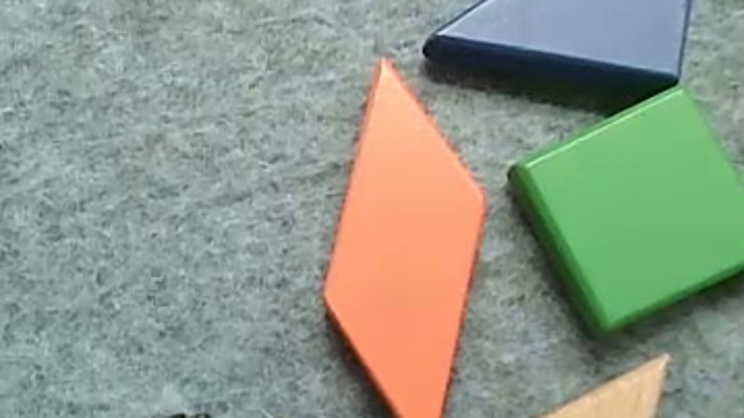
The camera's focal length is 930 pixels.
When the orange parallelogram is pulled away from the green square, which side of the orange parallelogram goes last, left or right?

right

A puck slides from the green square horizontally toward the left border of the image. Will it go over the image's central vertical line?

yes

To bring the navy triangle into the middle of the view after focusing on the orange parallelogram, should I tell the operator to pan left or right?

right

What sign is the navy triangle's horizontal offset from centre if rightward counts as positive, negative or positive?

positive

